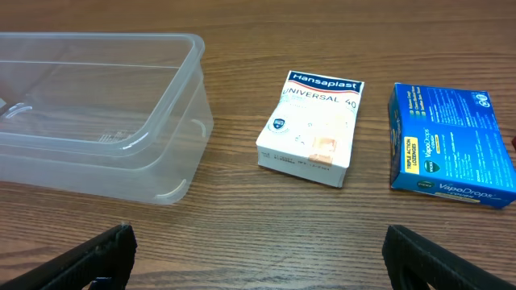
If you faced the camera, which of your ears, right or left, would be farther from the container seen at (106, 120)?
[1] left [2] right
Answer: [1]
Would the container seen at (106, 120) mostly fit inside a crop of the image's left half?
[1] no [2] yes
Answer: [2]
